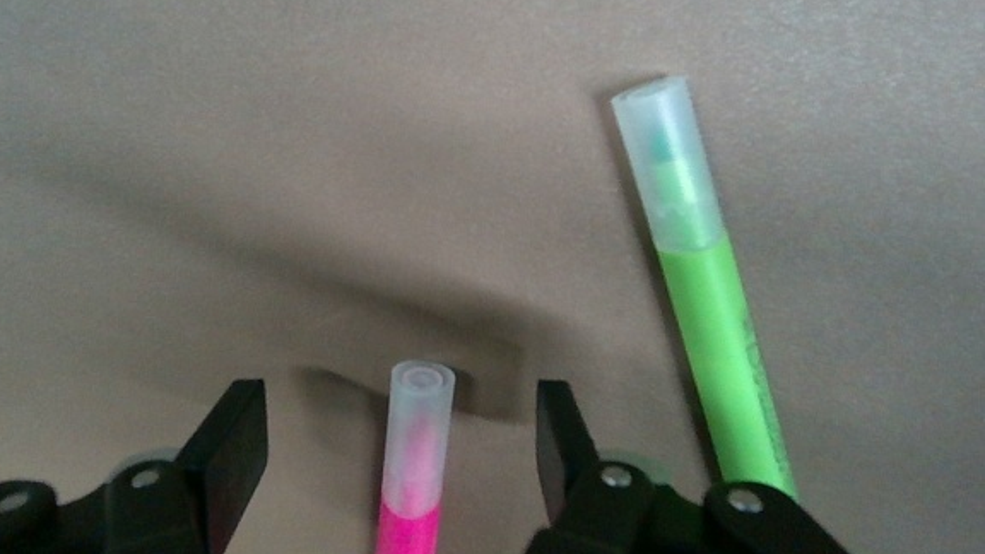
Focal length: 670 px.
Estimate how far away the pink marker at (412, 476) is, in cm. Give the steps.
Real span ~ 1.6 cm
Edges: (382, 473), (443, 479)
Apparent span = sqrt((443 - 382)**2 + (479 - 473)**2) = 61 px
Depth = focal length * real span / apparent span = 670 * 1.6 / 61 = 17.6 cm
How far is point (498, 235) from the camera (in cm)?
15.6
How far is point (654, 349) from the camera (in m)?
0.160
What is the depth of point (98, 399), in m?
0.176
